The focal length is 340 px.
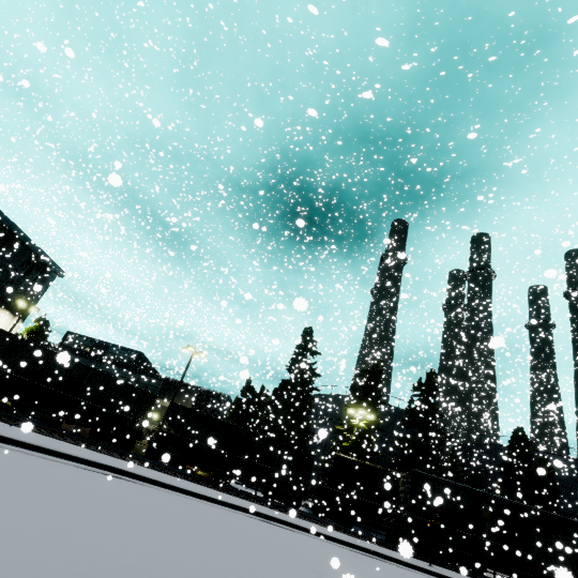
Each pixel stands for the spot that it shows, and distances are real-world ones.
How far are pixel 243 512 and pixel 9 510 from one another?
11788 millimetres

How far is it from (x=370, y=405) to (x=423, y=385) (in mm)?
6153

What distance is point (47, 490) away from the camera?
5659 millimetres

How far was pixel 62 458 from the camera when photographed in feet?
33.3

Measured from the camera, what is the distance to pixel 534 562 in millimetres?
20634

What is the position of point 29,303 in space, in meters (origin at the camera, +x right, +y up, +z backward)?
(-28.92, -1.77, -36.81)

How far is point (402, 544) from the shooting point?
2650 millimetres

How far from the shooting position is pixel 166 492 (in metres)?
11.6

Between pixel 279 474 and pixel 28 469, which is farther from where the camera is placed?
pixel 279 474

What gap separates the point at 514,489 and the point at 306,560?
37.7 metres

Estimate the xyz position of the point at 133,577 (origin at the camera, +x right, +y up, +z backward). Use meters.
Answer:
(-1.59, -2.95, -3.28)

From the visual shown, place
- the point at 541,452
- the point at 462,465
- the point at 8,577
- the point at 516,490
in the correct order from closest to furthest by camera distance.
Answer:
the point at 8,577, the point at 516,490, the point at 541,452, the point at 462,465

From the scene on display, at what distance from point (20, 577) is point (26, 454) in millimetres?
8748

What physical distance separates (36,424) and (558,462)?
21516 mm

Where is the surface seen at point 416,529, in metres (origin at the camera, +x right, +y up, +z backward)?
(8.08, -15.37, -21.41)

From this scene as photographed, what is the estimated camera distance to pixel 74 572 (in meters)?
2.93

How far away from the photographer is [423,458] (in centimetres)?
3207

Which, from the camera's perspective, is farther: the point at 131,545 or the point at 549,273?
the point at 131,545

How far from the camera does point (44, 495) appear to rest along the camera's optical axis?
531cm

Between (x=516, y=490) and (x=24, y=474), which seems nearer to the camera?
(x=24, y=474)

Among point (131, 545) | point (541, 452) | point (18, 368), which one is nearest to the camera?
point (131, 545)

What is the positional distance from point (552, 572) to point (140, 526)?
26.9m

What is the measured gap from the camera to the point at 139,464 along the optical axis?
61.7 feet
